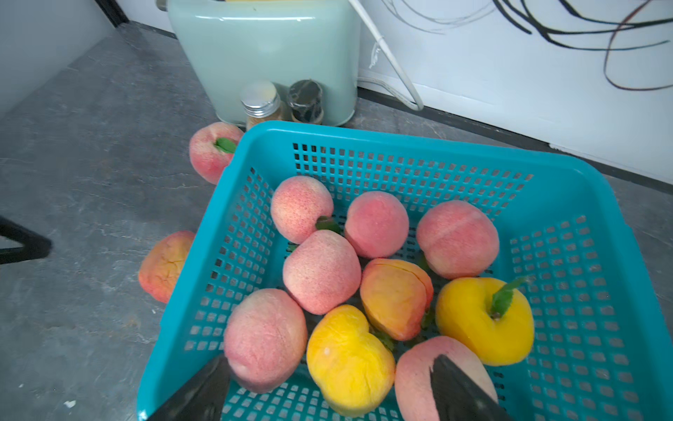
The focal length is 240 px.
Q: From this vantage point, how far off is the peaches near (x=320, y=269)? Reply in plain English.
A: About 21.9 centimeters from the camera.
Q: How far away from the viewer does the point at (x=534, y=45) sit? Reply in plain English.
A: I'd estimate 31.6 centimeters.
Q: Identify the one closer to the camera: the point at (x=277, y=131) or the point at (x=535, y=82). Reply in plain English.
A: I'd say the point at (x=277, y=131).
